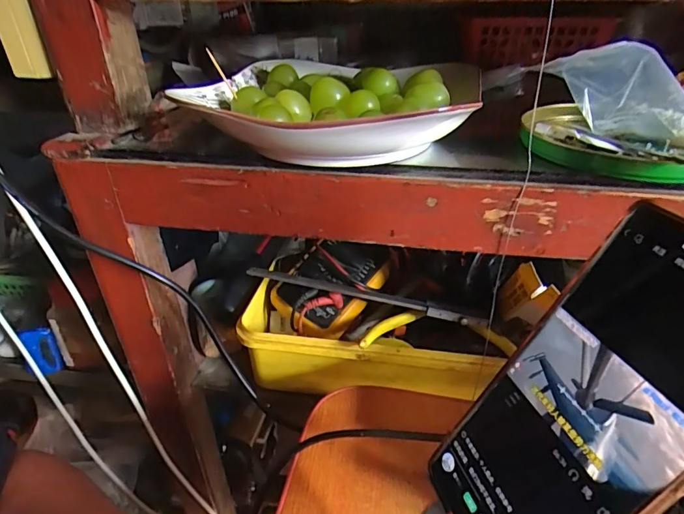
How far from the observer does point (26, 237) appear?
0.67 m

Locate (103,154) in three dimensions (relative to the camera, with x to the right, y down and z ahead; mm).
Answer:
(-164, -70, 300)

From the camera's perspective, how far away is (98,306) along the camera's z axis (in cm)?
39.2

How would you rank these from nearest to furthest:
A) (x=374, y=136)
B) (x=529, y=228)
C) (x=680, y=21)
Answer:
(x=374, y=136) < (x=529, y=228) < (x=680, y=21)

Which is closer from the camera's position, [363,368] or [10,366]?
[363,368]

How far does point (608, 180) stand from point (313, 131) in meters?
0.17

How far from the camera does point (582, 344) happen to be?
0.593 feet

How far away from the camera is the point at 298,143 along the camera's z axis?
0.24 meters

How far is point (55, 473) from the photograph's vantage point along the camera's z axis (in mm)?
290

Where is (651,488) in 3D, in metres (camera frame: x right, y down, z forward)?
(0.104, 0.078, 0.147)

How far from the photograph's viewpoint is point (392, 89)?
0.32m

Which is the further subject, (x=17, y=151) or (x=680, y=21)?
(x=680, y=21)

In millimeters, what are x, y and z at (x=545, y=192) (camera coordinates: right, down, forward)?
(119, -38, 256)

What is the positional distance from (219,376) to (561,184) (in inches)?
14.21

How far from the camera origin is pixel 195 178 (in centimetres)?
29.3

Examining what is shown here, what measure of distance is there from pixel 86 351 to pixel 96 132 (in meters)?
0.38

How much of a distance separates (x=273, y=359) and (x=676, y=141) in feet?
1.12

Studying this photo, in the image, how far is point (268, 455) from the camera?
0.61m

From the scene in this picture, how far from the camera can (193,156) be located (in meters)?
0.29

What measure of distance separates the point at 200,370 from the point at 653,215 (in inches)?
16.27

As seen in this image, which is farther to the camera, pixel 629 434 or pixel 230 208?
pixel 230 208

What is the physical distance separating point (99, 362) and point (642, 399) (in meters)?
0.61

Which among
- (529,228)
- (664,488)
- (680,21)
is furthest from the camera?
(680,21)
